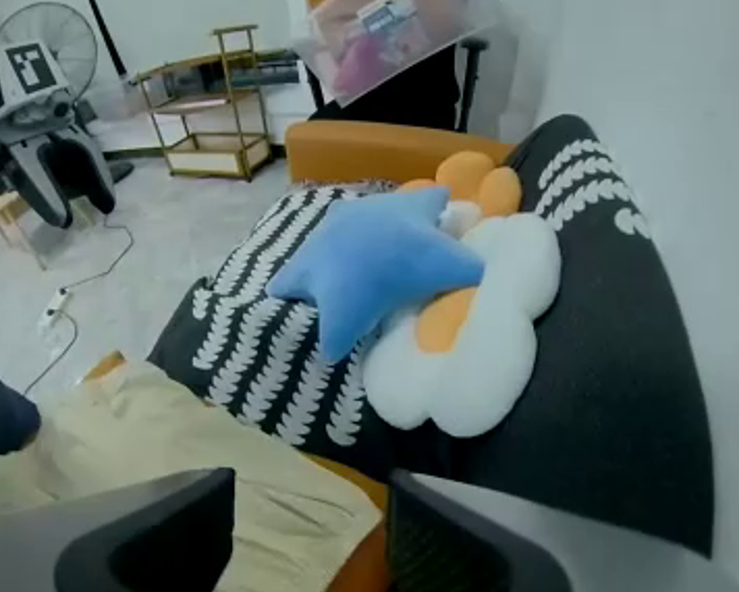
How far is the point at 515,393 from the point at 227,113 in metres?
2.14

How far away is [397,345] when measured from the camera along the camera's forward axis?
1.442ft

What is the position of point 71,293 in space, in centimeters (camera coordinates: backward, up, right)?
(-109.7, 3.6, -140.9)

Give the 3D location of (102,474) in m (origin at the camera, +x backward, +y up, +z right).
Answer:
(-0.223, -0.186, -0.273)

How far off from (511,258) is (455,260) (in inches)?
3.23

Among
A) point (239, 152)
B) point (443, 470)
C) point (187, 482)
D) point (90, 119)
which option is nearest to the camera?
point (187, 482)

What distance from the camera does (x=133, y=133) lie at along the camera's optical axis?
6.445 ft

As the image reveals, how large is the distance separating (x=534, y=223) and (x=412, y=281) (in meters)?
0.17

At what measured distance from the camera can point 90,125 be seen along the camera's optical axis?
192.2cm

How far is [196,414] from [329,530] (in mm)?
195

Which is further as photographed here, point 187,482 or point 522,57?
point 522,57

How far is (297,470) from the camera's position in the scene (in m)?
0.28

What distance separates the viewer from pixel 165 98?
1.66 meters

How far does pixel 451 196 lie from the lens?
0.66 metres

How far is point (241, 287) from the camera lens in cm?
58.2

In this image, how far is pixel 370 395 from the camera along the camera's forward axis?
1.383ft

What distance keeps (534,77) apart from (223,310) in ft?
4.28

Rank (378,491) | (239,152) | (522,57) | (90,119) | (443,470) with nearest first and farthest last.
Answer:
(378,491), (443,470), (522,57), (239,152), (90,119)

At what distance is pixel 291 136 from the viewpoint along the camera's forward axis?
77.6 cm

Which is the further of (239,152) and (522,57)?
(239,152)

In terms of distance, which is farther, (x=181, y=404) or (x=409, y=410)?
(x=409, y=410)

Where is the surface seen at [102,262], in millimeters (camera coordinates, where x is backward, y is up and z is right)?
(-1236, 194, -1328)

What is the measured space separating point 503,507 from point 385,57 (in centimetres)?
112.4
